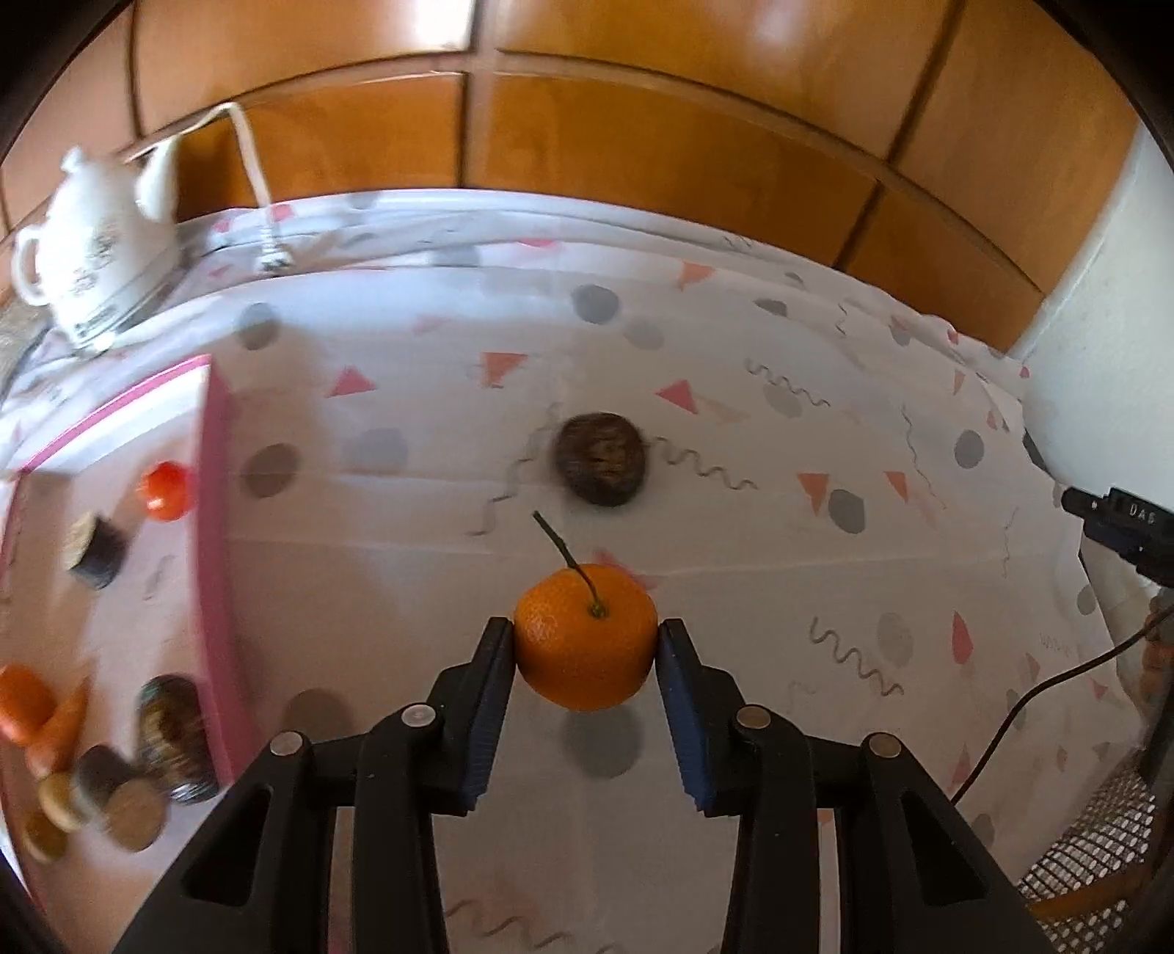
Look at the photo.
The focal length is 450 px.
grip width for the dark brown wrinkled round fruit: 43 mm
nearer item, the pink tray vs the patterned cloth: The pink tray
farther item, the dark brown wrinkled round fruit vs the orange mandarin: The dark brown wrinkled round fruit
